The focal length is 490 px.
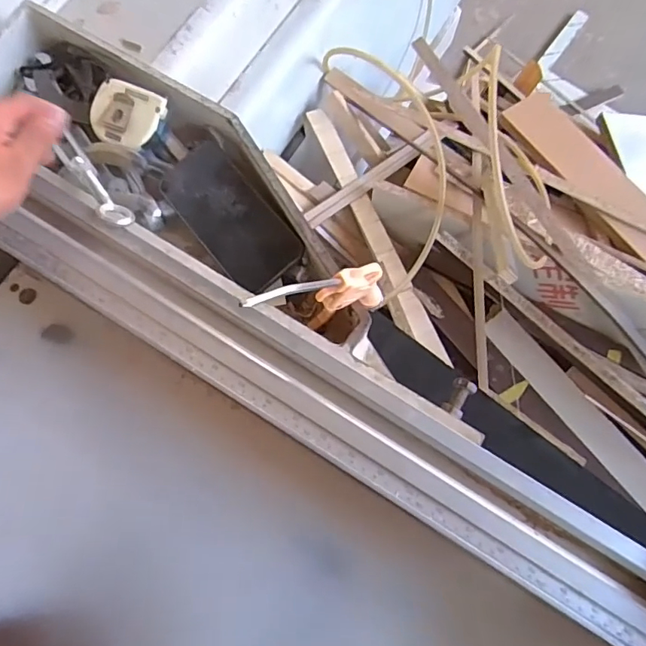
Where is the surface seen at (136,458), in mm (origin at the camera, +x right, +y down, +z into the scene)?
(-181, 132, 479)

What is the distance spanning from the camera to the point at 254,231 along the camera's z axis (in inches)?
19.34

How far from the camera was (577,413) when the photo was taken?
0.66 meters

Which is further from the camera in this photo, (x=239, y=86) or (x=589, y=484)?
(x=239, y=86)

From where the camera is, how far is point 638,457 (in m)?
0.62

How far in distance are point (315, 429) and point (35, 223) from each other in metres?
0.29

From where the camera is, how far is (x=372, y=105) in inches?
31.11

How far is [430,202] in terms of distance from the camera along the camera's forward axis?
733 mm

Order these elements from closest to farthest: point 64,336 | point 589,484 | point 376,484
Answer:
point 376,484 < point 64,336 < point 589,484

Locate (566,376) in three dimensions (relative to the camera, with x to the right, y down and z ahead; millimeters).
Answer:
(334, 73, 675)

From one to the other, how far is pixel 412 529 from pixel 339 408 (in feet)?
0.45

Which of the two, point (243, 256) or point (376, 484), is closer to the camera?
point (376, 484)

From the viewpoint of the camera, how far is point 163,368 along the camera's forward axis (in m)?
0.49

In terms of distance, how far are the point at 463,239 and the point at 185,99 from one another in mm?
420

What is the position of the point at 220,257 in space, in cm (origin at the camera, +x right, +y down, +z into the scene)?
(-10.4, -6.7, 50.3)

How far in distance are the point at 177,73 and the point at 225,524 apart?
54.0cm

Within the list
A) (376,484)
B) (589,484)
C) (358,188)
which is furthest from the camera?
(358,188)

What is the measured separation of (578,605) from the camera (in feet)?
1.16

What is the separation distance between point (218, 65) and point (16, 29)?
242 millimetres

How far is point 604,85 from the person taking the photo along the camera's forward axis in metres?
1.80

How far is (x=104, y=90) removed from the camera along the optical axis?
1.631 feet

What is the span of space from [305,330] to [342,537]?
188 mm
